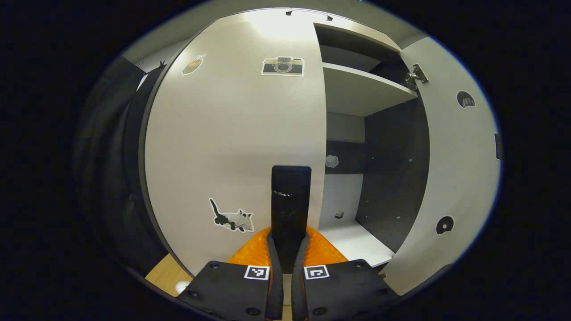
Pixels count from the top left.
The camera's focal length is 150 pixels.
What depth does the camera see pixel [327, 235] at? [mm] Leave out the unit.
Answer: 393
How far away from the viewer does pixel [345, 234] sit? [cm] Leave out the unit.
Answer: 38.4
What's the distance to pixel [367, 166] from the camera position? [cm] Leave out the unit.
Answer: 43.7
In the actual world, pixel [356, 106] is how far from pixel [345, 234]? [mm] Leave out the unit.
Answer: 454
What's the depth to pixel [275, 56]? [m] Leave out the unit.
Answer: 0.140
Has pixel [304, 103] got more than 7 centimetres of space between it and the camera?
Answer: yes
